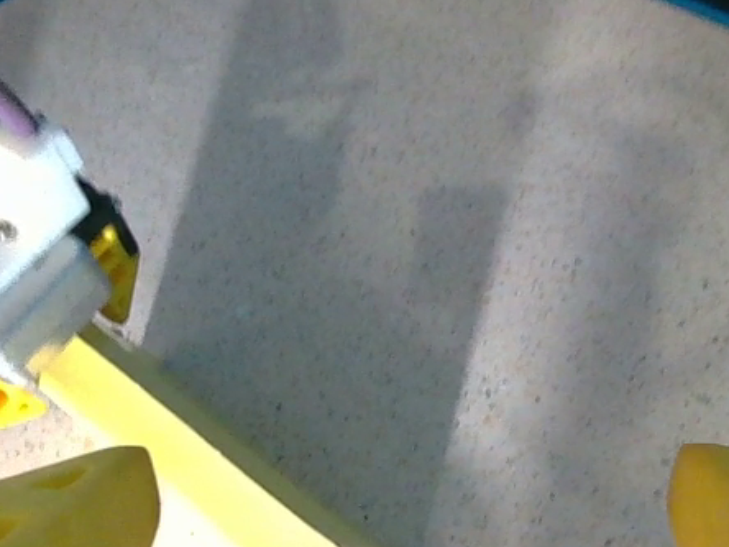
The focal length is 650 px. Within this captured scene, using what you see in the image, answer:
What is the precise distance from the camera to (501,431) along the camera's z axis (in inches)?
14.30

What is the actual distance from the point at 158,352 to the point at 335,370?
0.383ft

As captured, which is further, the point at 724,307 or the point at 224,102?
the point at 224,102

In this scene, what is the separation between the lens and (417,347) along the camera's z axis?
1.298ft

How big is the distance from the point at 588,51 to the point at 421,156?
168 mm

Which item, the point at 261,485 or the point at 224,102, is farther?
the point at 224,102

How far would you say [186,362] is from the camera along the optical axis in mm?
415

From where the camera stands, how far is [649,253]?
40.2cm

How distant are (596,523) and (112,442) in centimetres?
23.9

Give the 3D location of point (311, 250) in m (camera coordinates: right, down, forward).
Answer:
(-0.036, -0.016, 0.443)

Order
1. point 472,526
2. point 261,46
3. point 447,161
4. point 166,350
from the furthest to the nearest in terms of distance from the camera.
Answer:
1. point 261,46
2. point 447,161
3. point 166,350
4. point 472,526

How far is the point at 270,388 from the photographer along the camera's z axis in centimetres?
39.7

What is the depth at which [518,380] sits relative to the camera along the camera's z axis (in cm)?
37.6

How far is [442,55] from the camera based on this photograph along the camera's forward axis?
51.8 cm

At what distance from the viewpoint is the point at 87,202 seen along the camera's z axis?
206 mm

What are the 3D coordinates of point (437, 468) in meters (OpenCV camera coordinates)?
(0.041, 0.108, 0.359)

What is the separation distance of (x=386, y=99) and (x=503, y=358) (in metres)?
0.232

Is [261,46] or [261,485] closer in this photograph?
[261,485]

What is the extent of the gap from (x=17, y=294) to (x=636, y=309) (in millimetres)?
331

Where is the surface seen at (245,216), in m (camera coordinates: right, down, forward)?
(-0.085, -0.042, 0.466)

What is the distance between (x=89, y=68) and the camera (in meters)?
0.573

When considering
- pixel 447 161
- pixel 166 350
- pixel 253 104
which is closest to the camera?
pixel 166 350

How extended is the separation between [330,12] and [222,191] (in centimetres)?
20.6
